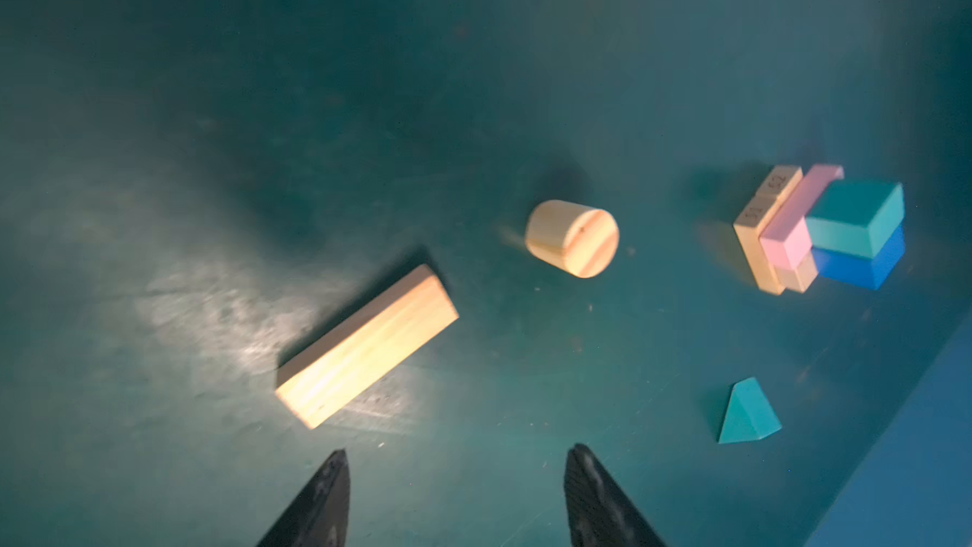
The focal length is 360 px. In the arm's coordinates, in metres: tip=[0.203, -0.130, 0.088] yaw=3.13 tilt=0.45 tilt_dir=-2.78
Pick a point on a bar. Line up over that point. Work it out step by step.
Bar: pixel (366, 347)
Where the gripper would land: (392, 339)
Offset right in the picture ≈ -0.011 m
Offset up in the picture ≈ -0.002 m
Picture right, in the arm's axes = (cos(yaw), sin(yaw)) = (cos(3.13), sin(3.13)) = (-1.000, 0.012)
Picture up, in the arm's axes = (-sin(yaw), cos(yaw)) = (-0.012, -1.000)
Move = offset right × picture right + offset up × picture up = -0.011 × (-1.000, 0.012) + (-0.002) × (-0.012, -1.000) = (0.011, 0.002) m
Target = tip + move = (0.203, -0.130) + (0.011, 0.002) = (0.214, -0.128) m
Distance to move = √(0.011² + 0.002²) = 0.011 m
Lined up before the move (within 0.02 m)? 0.011 < 0.02, so yes
